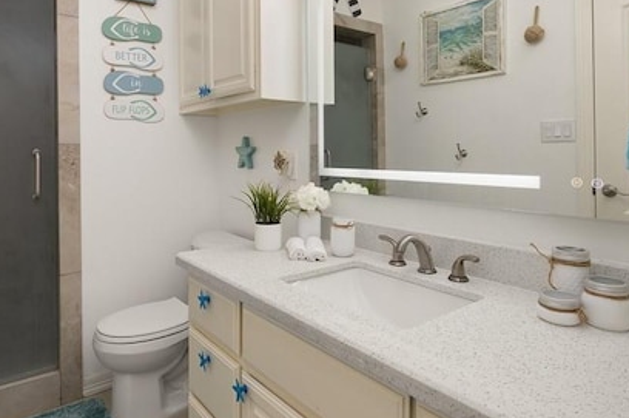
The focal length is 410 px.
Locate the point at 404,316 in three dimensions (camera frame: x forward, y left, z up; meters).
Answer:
(1.25, -0.26, -0.31)

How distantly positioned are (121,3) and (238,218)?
1.29 meters

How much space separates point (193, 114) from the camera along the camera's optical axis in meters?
2.30

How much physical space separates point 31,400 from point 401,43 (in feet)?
7.52

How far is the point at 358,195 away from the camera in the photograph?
1611 mm

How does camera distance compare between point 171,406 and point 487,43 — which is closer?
point 487,43

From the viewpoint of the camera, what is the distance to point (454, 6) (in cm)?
122

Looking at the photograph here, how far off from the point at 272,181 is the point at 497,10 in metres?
1.22

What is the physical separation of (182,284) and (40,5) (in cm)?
165

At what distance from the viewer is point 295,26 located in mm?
1636

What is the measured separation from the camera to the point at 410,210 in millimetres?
1429

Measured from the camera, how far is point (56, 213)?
2044 mm

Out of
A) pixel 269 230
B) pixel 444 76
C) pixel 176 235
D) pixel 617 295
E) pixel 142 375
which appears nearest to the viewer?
pixel 617 295

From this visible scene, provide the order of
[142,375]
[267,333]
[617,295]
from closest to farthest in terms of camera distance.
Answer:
[617,295], [267,333], [142,375]

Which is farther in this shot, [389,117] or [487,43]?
[389,117]

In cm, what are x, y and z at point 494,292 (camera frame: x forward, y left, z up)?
(112, -47, -21)

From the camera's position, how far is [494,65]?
1.15 metres

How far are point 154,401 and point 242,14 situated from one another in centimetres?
176

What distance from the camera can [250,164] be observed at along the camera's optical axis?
7.06ft

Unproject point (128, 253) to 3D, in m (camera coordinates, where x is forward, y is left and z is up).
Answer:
(2.18, 0.99, -0.23)

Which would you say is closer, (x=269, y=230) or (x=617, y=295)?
(x=617, y=295)

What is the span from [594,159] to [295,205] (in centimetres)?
94

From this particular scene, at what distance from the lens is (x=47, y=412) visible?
6.57ft
